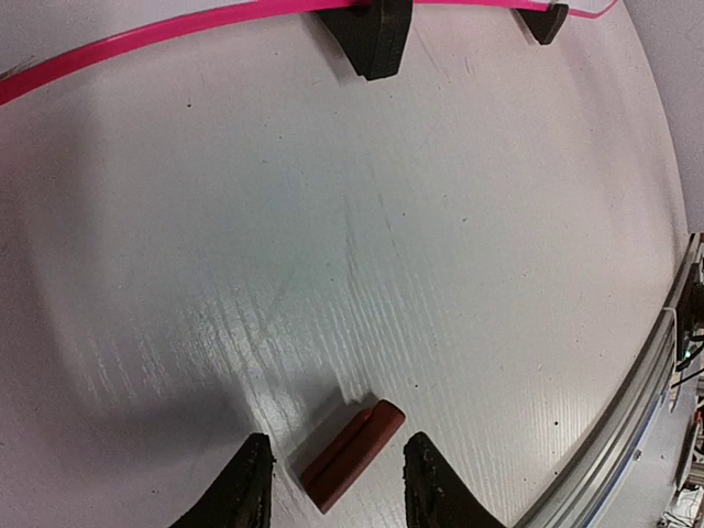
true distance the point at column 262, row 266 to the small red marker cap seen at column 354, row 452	65 mm
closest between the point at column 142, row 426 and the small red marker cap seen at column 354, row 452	the point at column 142, row 426
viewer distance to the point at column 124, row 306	87 mm
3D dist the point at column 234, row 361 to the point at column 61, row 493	70 mm
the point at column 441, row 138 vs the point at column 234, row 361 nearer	the point at column 234, row 361
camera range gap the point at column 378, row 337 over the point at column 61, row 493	53 mm
